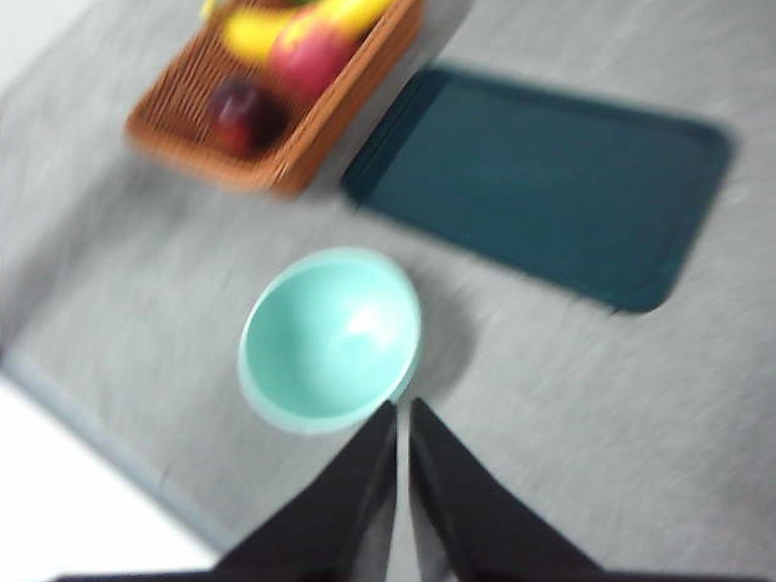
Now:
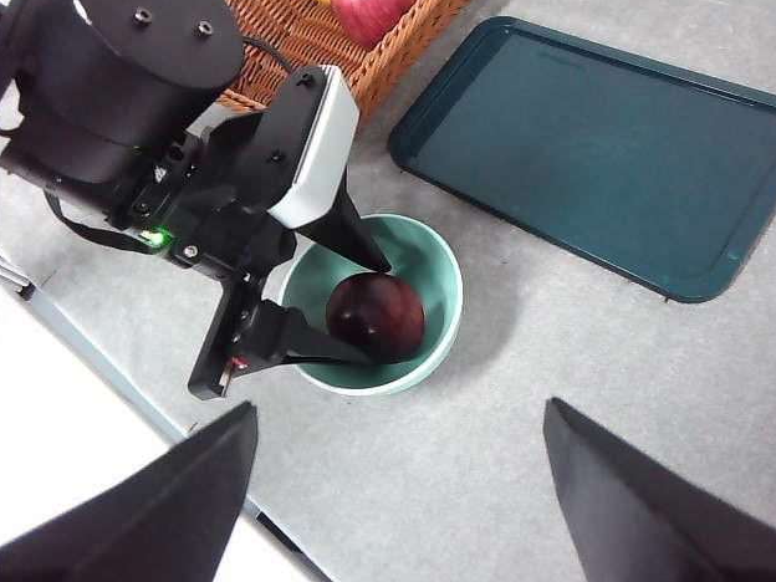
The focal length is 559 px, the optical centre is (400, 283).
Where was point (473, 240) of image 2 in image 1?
[429, 272]
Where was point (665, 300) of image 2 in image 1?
[614, 312]
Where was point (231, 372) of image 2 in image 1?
moved
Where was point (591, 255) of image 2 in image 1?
[540, 276]
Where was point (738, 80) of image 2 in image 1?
[659, 105]
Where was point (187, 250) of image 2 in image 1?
moved
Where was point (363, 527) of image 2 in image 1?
hidden
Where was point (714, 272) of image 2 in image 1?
[654, 283]
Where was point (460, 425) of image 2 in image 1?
hidden
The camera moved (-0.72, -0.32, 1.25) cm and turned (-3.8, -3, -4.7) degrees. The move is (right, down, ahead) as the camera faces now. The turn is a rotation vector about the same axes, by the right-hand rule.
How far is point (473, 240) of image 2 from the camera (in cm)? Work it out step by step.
Same point in image 1: (429, 272)
Lens distortion: small
With the camera's turn undone = (429, 272) rotated by (3.8, 3, 4.7) degrees = (461, 238)
Parallax in x = 461 - 473 = -12 px
Pixels from centre = 461 - 400 = 61 px
Depth = (focal length * move right - pixels from centre * move ahead) / parallax = (559 * (-0.72) - 61 * 1.25) / (-12) = (-402.48 - 76.25) / (-12) = -478.73 / (-12) = 39.9 cm
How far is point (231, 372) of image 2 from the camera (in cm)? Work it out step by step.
Same point in image 1: it moved, so can't triangulate
Estimated depth: about 26.8 cm
